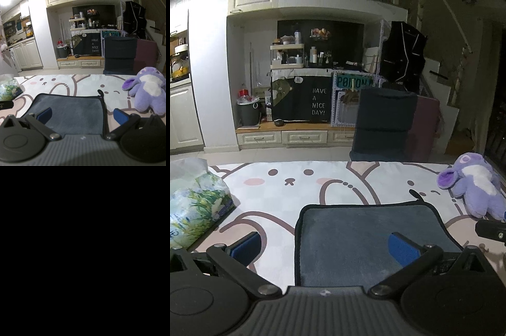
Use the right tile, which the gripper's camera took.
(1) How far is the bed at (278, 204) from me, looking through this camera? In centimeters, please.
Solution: 37.3cm
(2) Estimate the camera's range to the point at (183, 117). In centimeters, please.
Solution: 160.7cm
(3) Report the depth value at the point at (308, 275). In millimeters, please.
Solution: 238mm
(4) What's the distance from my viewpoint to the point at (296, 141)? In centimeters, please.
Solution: 202.6cm
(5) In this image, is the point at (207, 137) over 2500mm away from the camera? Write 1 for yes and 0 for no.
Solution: 0
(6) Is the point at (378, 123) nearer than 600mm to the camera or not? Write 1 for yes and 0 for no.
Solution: 0
